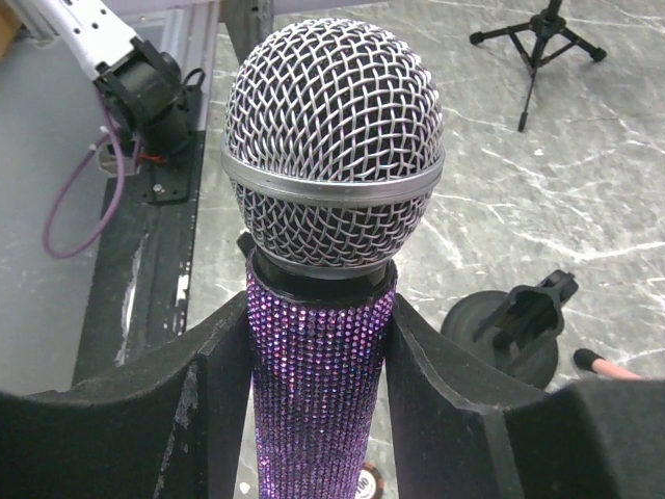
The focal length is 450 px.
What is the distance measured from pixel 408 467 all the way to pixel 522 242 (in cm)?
46.2

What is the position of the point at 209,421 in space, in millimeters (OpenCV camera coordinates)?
(-24, 34, 90)

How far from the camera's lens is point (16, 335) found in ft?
1.694

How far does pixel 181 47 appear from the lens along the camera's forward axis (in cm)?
71.0

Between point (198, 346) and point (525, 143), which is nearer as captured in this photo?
point (198, 346)

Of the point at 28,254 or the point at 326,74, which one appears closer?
the point at 326,74

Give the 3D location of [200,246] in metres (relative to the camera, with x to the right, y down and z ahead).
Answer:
(-0.161, -0.003, 0.548)

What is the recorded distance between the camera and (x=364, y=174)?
0.084 metres

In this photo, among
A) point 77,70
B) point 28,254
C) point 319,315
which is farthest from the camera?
point 77,70

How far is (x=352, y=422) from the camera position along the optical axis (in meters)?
0.134

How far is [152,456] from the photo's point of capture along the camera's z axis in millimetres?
63

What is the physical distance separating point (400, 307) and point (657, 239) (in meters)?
0.499

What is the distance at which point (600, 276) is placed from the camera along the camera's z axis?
1.574 feet

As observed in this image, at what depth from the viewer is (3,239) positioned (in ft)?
1.899

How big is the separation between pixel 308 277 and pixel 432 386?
4.2cm

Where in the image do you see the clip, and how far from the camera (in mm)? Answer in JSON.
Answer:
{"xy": [528, 311], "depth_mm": 290}

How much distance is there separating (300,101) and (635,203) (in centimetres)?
55.9

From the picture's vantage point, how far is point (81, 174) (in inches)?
24.19
